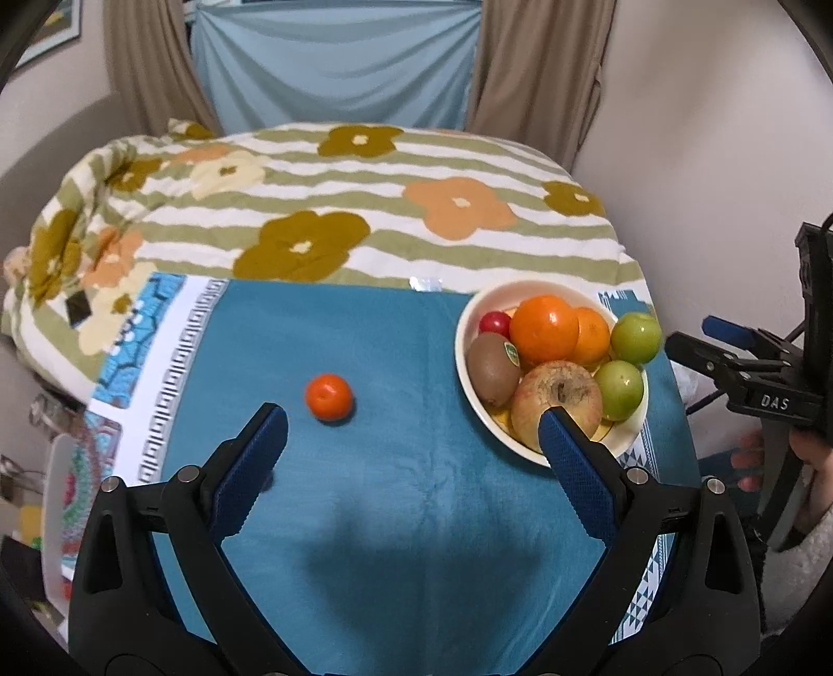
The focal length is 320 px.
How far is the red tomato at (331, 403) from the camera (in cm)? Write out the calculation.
True size ≈ 3.7 cm
Edges: (318, 376), (340, 420)
Size in pixels = √((340 - 318)² + (420 - 376)²) = 49 px
Distance from the camera = focal length · true size / size in pixels = 320 · 3.7 / 49 = 24.2 cm
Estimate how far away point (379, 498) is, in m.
0.208
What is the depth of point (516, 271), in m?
0.650
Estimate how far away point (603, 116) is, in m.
0.925
